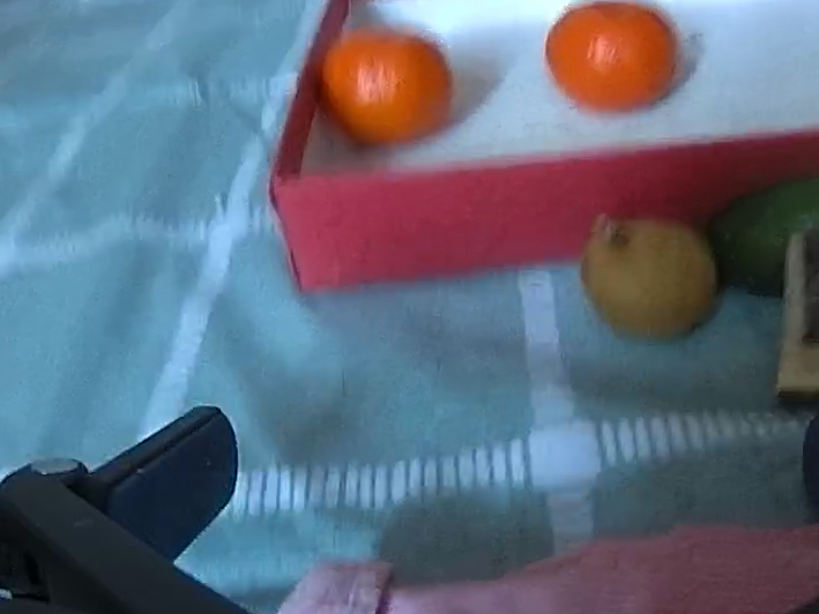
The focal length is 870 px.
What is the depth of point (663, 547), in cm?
13.0
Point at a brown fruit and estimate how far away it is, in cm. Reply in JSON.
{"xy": [649, 274], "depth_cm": 18.5}
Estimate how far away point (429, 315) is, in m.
0.209
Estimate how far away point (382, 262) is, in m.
0.215
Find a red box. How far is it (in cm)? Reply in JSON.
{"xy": [406, 211], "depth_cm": 20.6}
